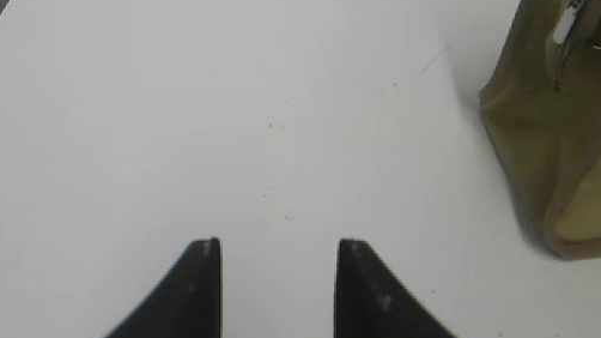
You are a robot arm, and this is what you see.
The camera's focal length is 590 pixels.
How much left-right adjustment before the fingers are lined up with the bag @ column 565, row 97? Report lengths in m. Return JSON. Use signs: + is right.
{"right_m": 0.185}
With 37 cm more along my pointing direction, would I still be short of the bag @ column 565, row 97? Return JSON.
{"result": false}
